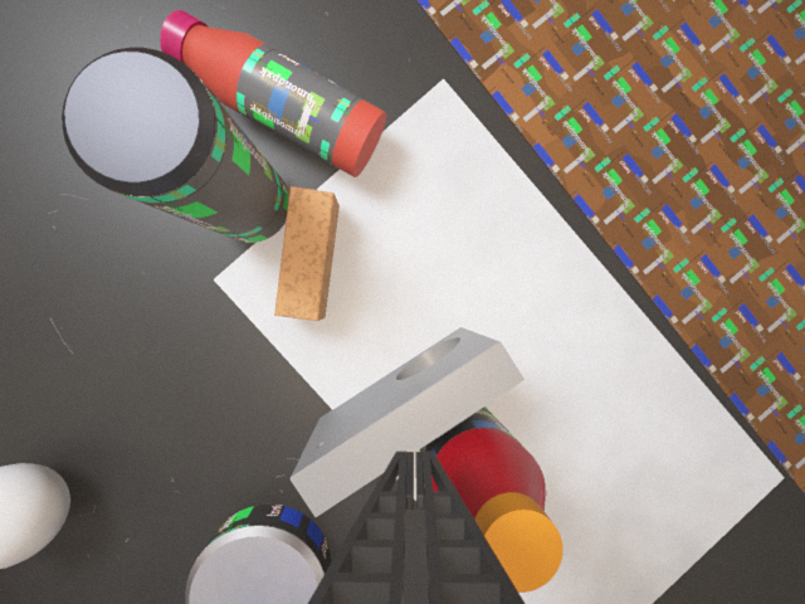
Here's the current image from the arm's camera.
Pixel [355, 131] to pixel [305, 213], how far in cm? approx. 6 centimeters
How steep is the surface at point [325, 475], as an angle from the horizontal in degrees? approx. 0°
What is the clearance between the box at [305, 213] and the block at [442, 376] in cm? approx. 6 centimeters
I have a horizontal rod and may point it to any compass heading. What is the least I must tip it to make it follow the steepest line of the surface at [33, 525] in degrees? approx. 62°
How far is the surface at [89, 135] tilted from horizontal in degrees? approx. 0°
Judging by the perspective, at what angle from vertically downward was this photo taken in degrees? approx. 3°
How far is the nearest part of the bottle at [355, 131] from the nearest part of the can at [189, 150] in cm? approx. 2 centimeters
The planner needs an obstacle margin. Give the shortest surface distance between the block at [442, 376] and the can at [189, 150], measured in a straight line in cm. approx. 12 centimeters
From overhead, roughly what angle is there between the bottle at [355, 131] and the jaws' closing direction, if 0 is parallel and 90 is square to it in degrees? approx. 29°
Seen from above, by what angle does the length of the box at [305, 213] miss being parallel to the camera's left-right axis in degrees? approx. 83°
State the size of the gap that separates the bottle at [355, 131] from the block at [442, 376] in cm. approx. 12 centimeters
